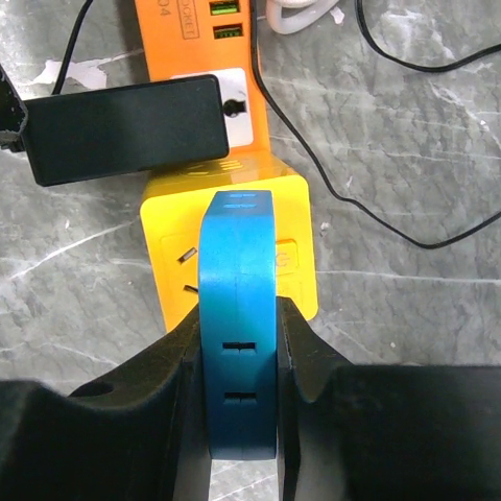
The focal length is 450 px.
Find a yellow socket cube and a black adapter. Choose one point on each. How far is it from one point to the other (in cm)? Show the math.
Yellow socket cube: at (171, 224), depth ≈ 15.5 cm
Black adapter: at (124, 125), depth ≈ 15.7 cm
Difference in the image plane ≈ 3.9 cm
Depth difference = 15.7 − 15.5 = 0.2 cm
Straight-line distance = √(difference in the image plane² + depth difference²) = √(3.9² + 0.2²) = 3.9 cm
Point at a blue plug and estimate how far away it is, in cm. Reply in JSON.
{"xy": [238, 240], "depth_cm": 9.6}
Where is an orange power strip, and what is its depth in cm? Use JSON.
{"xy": [182, 31], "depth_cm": 19.0}
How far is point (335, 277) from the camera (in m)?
0.278
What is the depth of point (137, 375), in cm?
8.1
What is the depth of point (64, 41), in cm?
21.0
